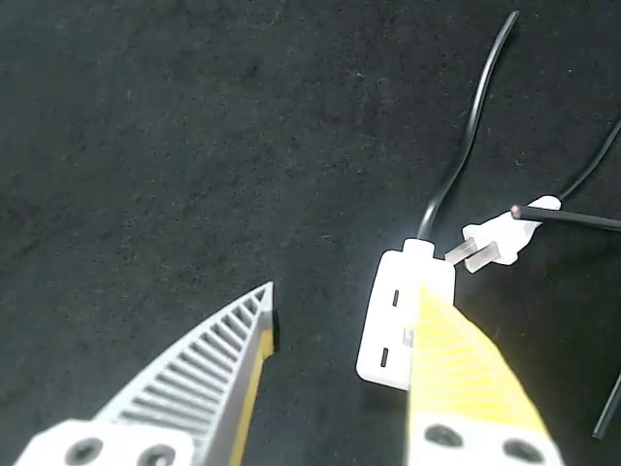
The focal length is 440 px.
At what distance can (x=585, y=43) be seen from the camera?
0.698 ft

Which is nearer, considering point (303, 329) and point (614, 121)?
point (303, 329)

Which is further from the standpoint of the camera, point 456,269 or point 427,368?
point 456,269

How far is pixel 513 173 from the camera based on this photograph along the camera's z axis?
19.3 centimetres

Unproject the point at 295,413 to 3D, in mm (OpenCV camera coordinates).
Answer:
(-2, 70, 167)

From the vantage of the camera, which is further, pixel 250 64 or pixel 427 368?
pixel 250 64

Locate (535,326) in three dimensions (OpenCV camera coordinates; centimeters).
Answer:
(9.2, 3.9, 17.4)

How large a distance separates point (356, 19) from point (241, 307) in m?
0.169

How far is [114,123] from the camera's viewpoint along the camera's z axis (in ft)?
0.682

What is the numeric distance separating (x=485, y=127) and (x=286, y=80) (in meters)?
0.094

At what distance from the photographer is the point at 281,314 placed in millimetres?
178

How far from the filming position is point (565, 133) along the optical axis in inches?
7.82

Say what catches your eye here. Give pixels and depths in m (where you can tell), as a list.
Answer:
- white outlet socket (401, 316)
- white two-prong plug (497, 246): 0.167 m

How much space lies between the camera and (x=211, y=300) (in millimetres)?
181

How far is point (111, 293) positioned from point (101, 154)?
0.214ft

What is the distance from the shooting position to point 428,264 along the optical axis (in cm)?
16.4

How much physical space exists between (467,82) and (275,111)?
91 millimetres

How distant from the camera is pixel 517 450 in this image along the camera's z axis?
75 millimetres
